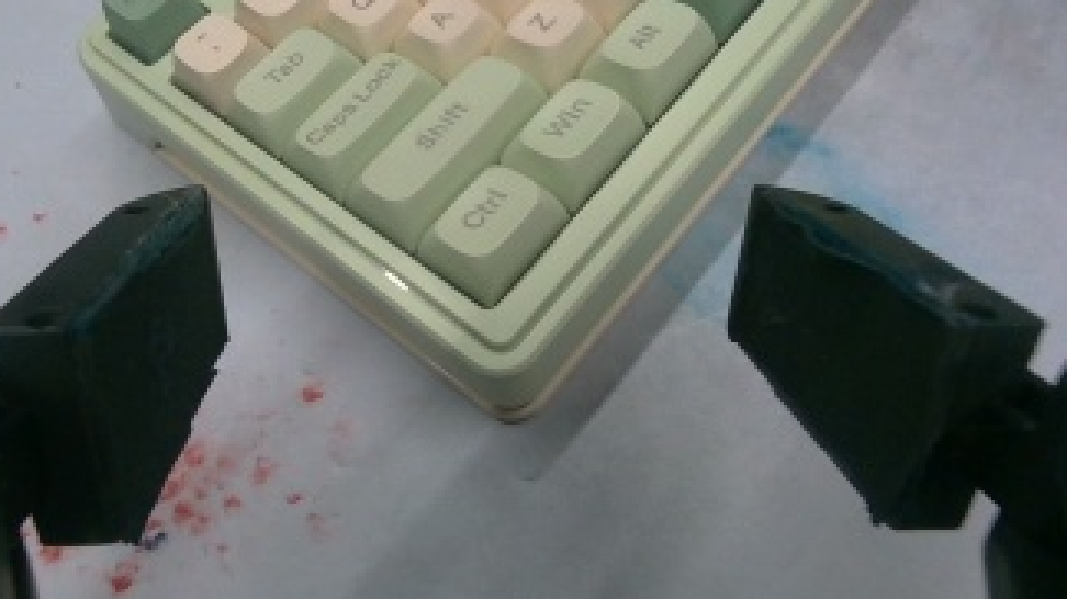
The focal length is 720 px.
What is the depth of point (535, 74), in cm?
13.8
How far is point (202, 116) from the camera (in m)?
0.154
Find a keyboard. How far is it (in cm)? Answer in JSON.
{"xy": [462, 70], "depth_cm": 13.9}
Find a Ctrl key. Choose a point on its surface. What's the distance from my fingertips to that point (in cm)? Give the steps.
Where the fingertips would meet: at (473, 246), depth ≈ 10.8 cm
Ctrl key: at (495, 228), depth ≈ 12.1 cm
Forward = object depth - fingertip depth = 12.1 - 10.8 = 1.3 cm
Right of the fingertips ≈ 0.4 cm
Down from the fingertips ≈ -0.4 cm
Straight-line distance = √(forward² + right² + down²) = √(1.3² + 0.4² + (-0.4)²) = 1.4 cm
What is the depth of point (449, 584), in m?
0.123
